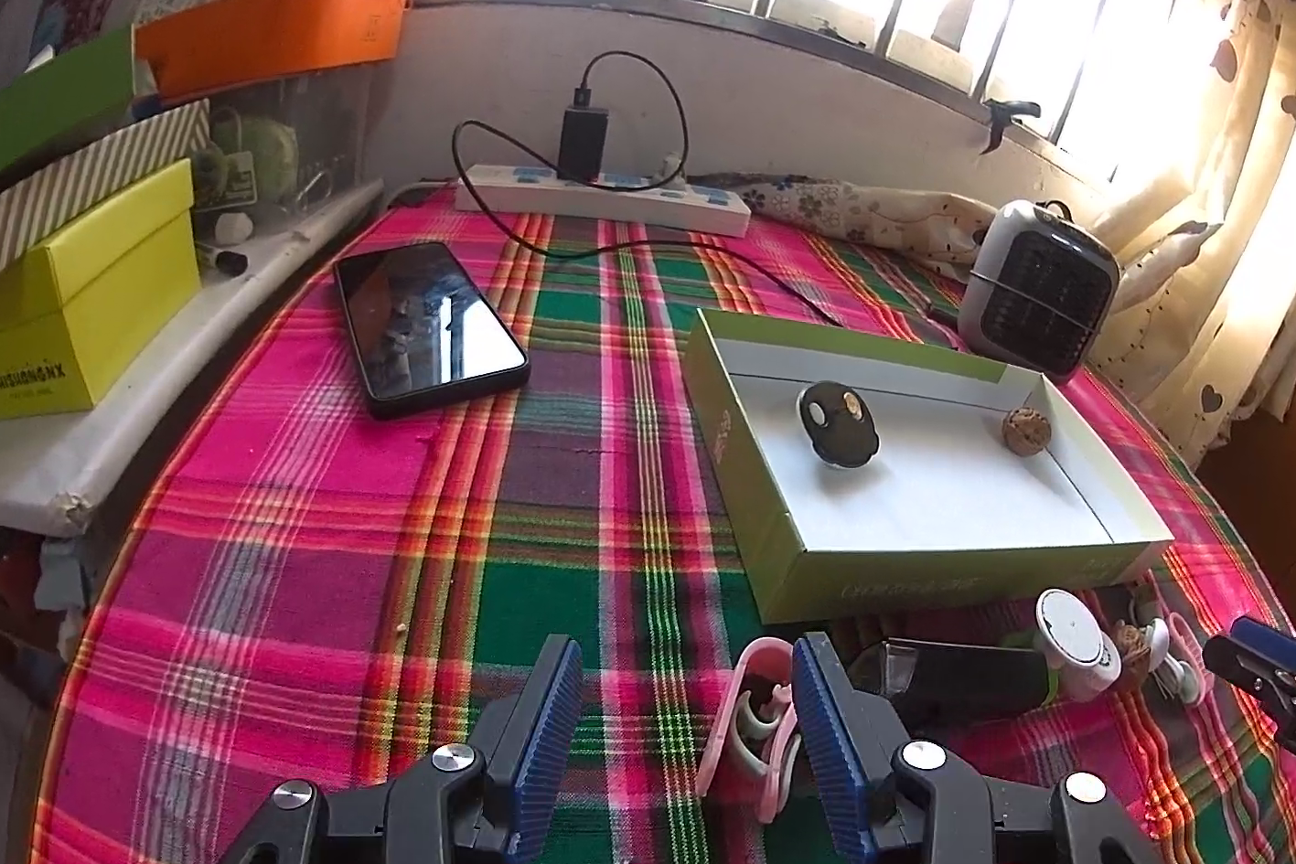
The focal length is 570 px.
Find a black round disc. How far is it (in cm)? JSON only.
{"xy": [834, 413], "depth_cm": 23.0}
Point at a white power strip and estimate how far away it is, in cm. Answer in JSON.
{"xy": [509, 190], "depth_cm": 39.3}
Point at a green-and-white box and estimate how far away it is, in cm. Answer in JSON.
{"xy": [947, 516], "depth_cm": 23.5}
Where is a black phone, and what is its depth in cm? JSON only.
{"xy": [428, 338], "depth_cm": 23.3}
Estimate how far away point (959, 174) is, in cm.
53.2
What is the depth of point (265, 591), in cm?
14.1
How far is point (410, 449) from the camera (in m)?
0.197
